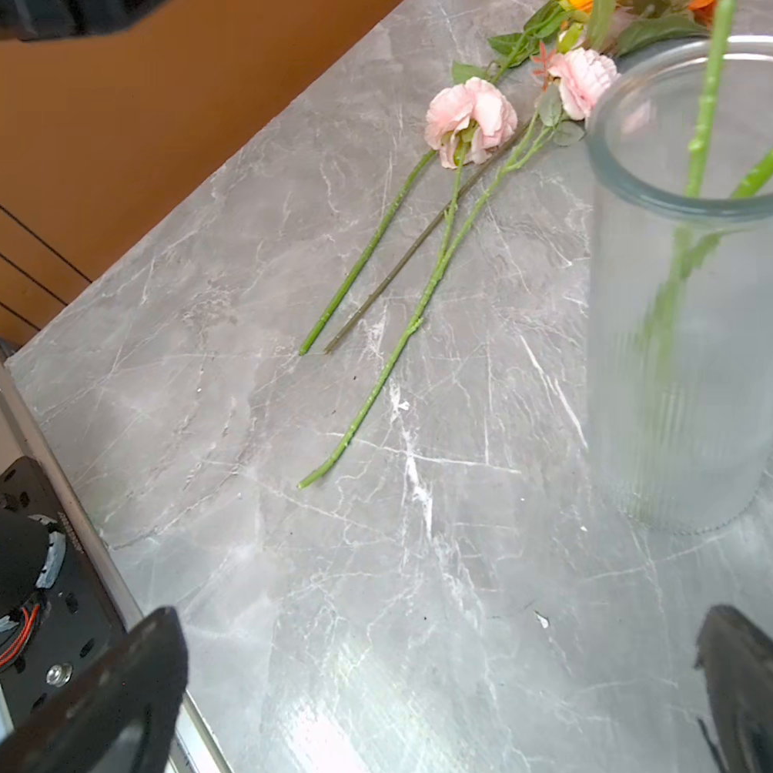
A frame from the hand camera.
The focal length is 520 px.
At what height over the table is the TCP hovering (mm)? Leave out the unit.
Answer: 193
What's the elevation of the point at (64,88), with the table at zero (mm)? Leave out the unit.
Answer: 124
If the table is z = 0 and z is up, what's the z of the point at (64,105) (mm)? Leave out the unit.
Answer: 113
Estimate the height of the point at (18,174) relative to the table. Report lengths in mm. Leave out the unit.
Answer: 90
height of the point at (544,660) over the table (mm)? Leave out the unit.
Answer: 0
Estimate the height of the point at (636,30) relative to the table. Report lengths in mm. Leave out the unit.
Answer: 29
